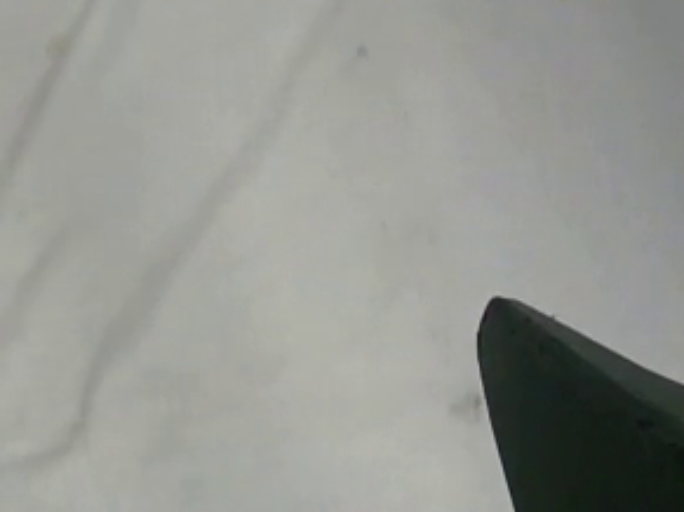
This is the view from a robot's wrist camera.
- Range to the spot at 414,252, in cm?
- 40.1 cm
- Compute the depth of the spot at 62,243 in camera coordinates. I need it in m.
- 0.463 m
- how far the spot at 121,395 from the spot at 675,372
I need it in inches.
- 10.3 in
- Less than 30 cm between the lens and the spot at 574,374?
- yes
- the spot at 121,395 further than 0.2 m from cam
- yes
